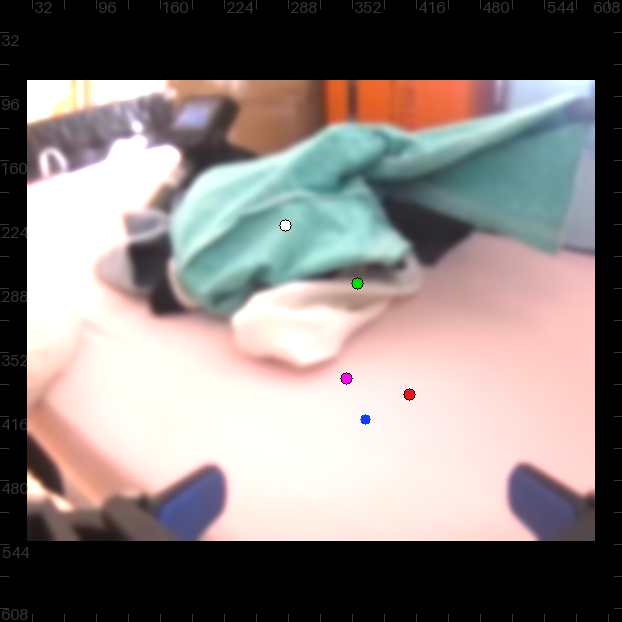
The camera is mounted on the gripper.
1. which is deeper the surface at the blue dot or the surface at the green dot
the surface at the green dot
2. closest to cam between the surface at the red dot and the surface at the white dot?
the surface at the red dot
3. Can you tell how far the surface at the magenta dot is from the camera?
roughly 26.2 cm
